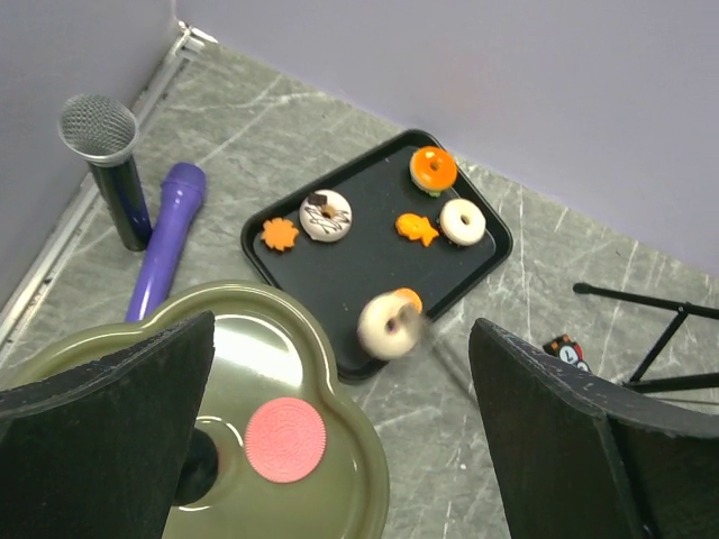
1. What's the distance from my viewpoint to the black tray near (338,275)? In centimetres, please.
57.0 centimetres
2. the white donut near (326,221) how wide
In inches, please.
2.6 inches
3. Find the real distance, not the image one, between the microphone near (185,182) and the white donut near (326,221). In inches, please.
6.7 inches
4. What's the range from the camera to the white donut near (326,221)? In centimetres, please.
55.8 centimetres
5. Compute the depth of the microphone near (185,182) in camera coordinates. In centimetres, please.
50.2 centimetres
